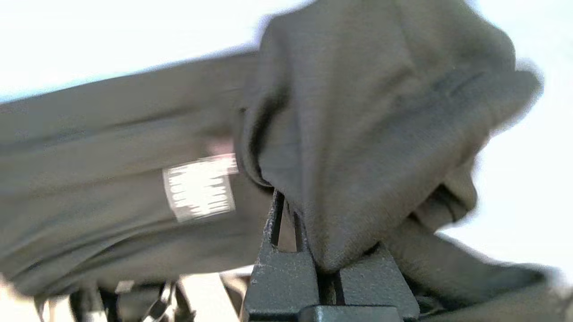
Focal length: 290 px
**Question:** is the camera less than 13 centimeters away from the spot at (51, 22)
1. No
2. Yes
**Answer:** 1. No

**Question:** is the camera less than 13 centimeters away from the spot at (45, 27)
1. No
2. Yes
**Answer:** 1. No

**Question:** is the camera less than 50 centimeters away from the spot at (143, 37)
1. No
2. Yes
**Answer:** 2. Yes

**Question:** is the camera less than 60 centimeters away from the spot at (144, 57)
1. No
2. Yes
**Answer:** 2. Yes

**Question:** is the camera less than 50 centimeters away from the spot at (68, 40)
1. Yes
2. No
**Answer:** 1. Yes

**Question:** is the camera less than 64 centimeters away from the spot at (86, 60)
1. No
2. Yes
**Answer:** 2. Yes

